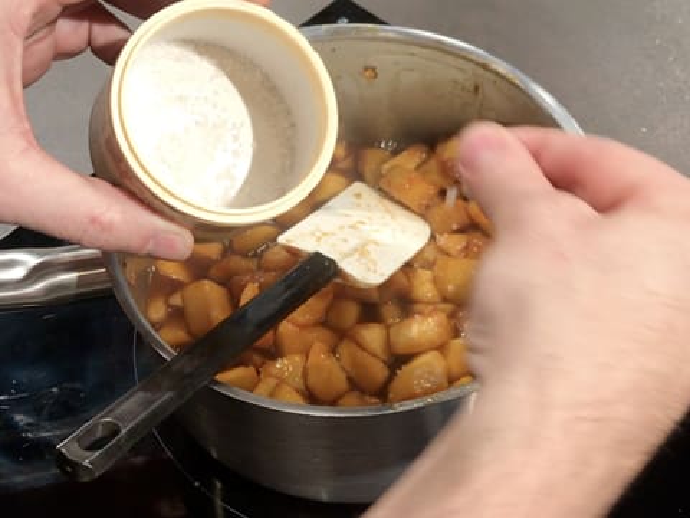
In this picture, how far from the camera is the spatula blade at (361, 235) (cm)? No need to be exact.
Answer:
Approx. 76 centimeters
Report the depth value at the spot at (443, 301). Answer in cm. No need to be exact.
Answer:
Approx. 77 centimeters
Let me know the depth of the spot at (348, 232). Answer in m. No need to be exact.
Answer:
Approx. 0.76 meters
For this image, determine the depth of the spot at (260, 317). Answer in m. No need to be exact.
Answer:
Approx. 0.67 meters
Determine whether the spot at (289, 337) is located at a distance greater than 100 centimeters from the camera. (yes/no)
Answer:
No
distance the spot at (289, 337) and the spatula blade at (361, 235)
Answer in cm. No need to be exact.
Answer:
Approx. 6 centimeters
